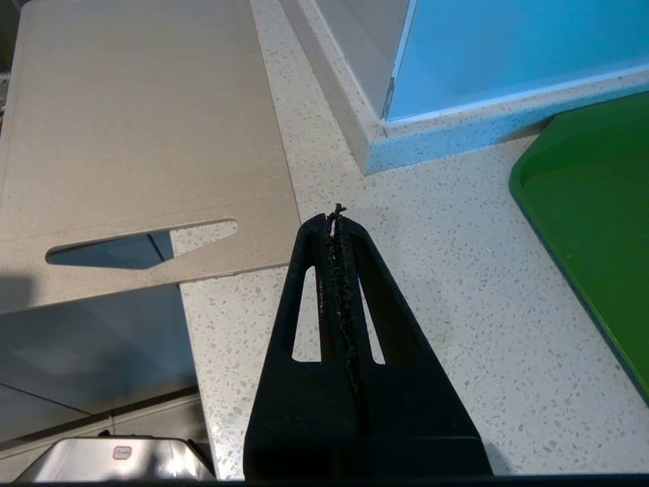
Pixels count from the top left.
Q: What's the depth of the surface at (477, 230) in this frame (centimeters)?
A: It's roughly 38.2 centimeters from the lens.
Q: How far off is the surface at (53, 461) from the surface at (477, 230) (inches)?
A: 35.1 inches or so.
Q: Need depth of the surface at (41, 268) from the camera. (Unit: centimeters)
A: Its depth is about 33.3 centimeters.
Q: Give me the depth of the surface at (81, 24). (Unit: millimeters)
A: 458 millimeters, roughly.
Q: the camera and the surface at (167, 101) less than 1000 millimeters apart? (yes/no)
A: yes
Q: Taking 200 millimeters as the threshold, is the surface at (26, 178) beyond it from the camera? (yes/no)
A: yes
